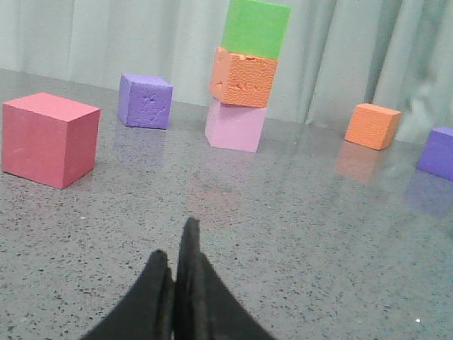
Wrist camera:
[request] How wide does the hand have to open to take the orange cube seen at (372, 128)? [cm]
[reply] 8.0 cm
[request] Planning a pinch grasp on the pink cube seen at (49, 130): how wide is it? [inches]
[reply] 3.1 in
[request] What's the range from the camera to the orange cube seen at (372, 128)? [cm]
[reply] 68.0 cm
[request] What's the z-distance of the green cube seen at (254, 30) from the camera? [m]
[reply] 0.490 m
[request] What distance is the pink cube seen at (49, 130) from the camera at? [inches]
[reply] 13.4 in
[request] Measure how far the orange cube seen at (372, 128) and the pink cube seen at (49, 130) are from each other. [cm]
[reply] 53.8 cm
